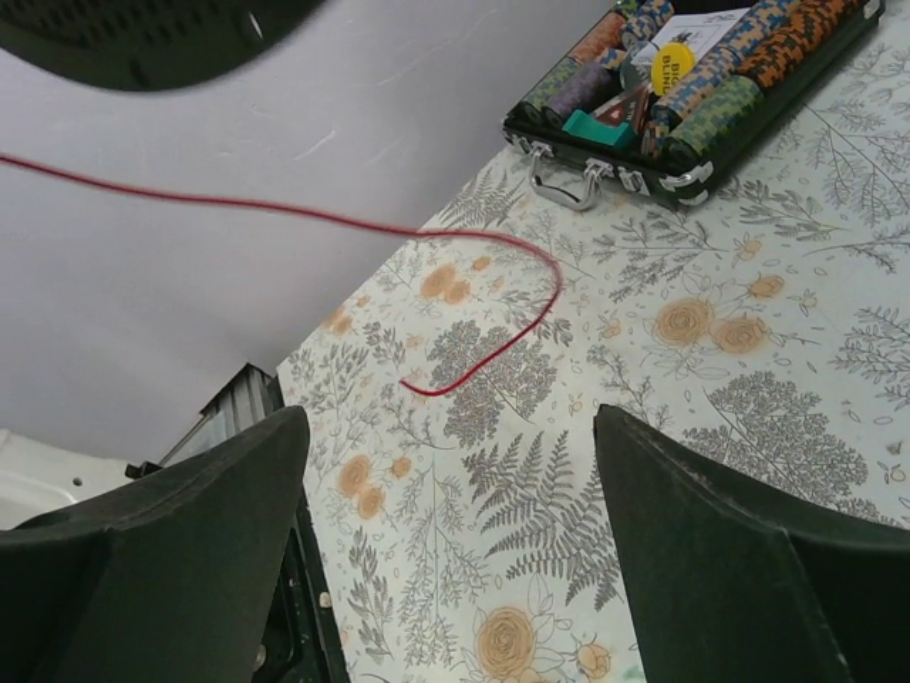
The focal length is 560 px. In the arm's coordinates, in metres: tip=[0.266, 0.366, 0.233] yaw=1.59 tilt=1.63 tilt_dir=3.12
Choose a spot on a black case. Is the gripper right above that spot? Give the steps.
Black case: pixel (674, 185)
Spot straight below the gripper: (700, 633)
Gap right in the image ≈ 0.081 m (measured in the arm's xy plane; from this camera angle, the point appears left of the landing spot)
Gap up in the image ≈ 0.290 m
Image right, in the arm's axes = (cos(yaw), sin(yaw)) = (cos(1.59), sin(1.59)) = (-0.019, 1.000)
Image up, in the arm's axes = (-sin(yaw), cos(yaw)) = (-1.000, -0.019)
Move = gap right × image right + gap up × image up = 0.081 × (-0.019, 1.000) + 0.290 × (-1.000, -0.019) = (-0.292, 0.075) m
Target = tip + move = (0.266, 0.366) + (-0.292, 0.075) = (-0.026, 0.441) m
Distance to move = √((-0.292)² + 0.075²) = 0.301 m
Lined up (within 0.02 m)? 0.301 ≥ 0.02, so no
